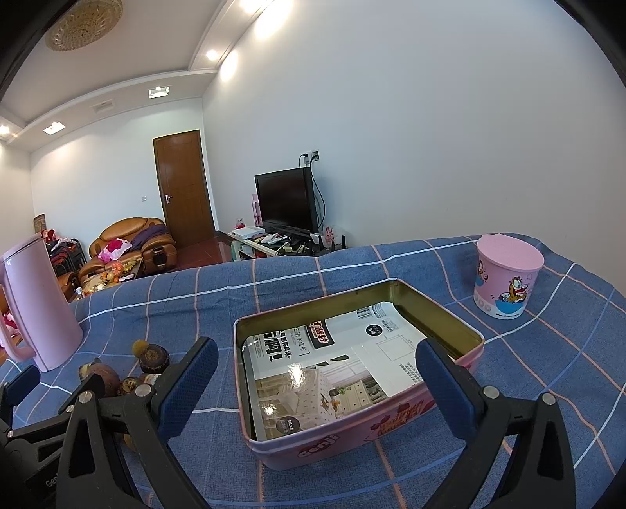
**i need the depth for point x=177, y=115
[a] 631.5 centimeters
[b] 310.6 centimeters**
b

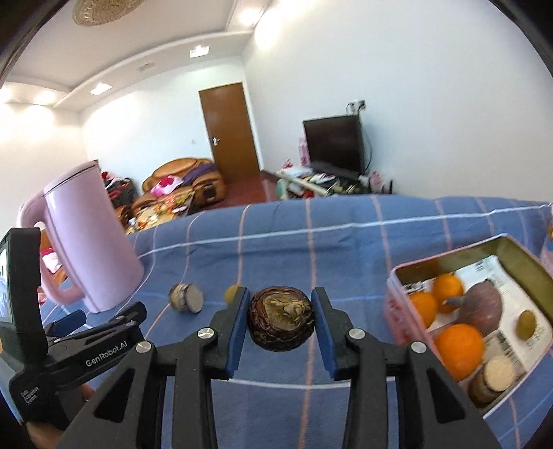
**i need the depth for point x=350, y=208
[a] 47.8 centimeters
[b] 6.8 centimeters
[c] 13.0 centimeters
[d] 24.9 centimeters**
d

